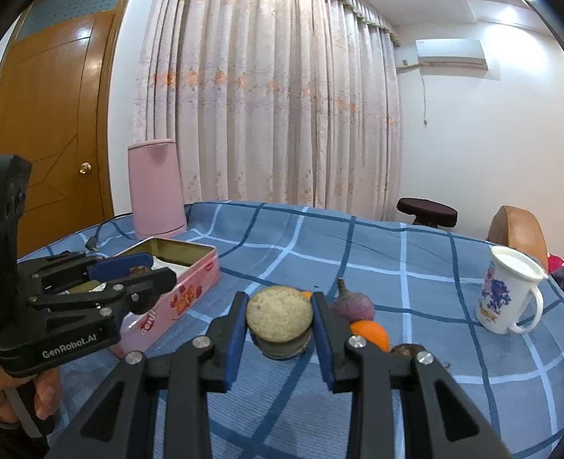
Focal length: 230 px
estimated 3D distance, pixel (362, 92) to pixel (411, 298) - 204.8cm
farther from viewpoint pixel (95, 169) vs pixel (300, 162) - pixel (300, 162)
pixel (149, 198) camera distance - 44.6cm
pixel (245, 194) depth from viewpoint - 136.5cm
